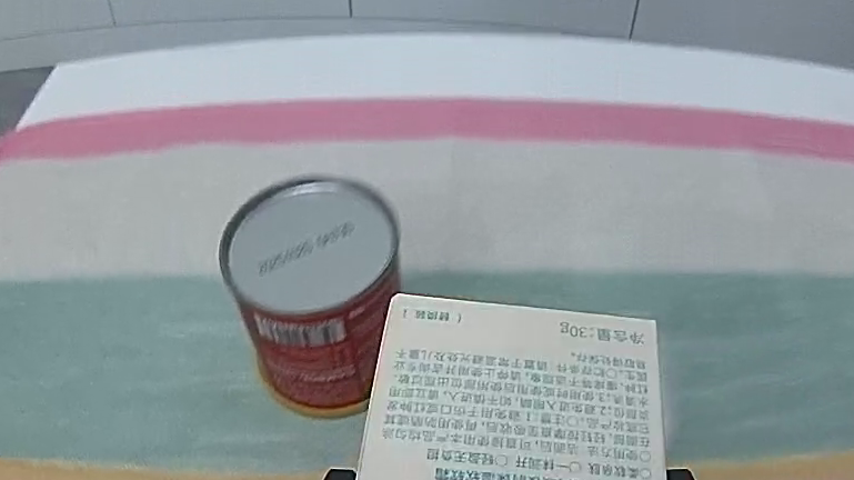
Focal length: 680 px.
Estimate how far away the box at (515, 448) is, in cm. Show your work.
Actual size ≈ 5.1 cm
Edge pixels: (365, 432), (665, 464)
Apparent size = √((665 − 365)² + (464 − 432)²) = 302 px
Distance from the camera = focal length × actual size / apparent size = 680 × 5.1 / 302 = 11.5 cm
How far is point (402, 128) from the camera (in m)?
0.32
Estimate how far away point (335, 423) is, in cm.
22.8
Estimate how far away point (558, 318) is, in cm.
12.8
